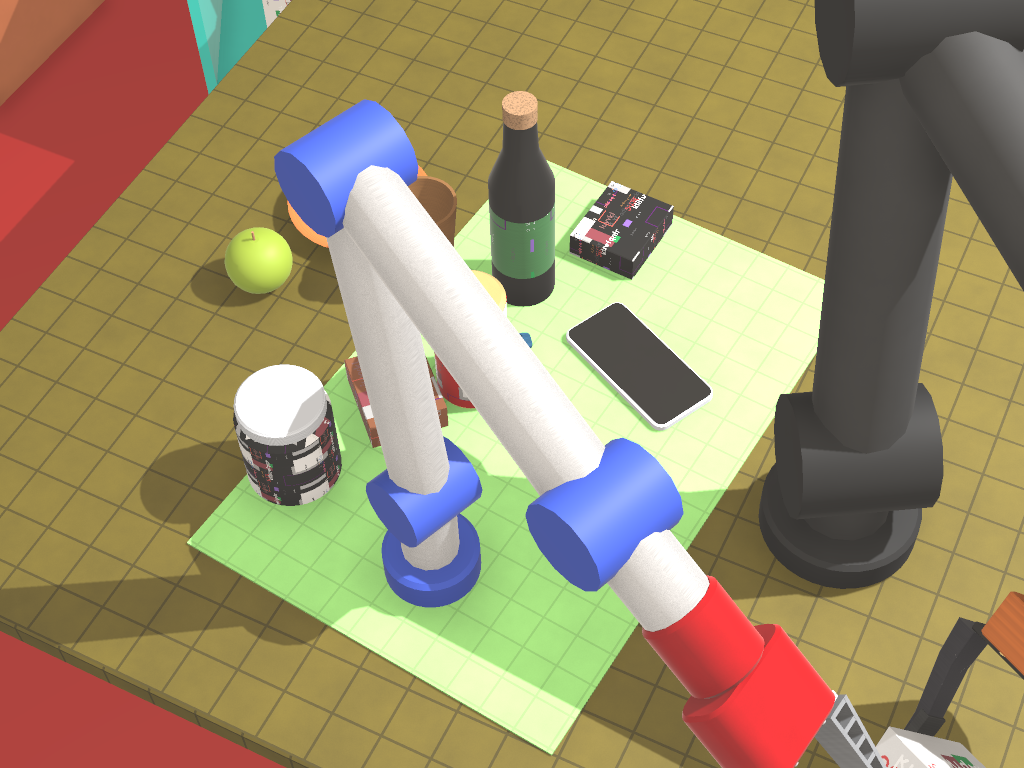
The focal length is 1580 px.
Lengthwise, the jar comes in at around 0.12 metres.
The box located at (621, 230) sits 1.52 metres from the camera.
Side to side, the width of the bottle is about 0.06 metres.
The span of the jar from edge to edge is 0.08 metres.
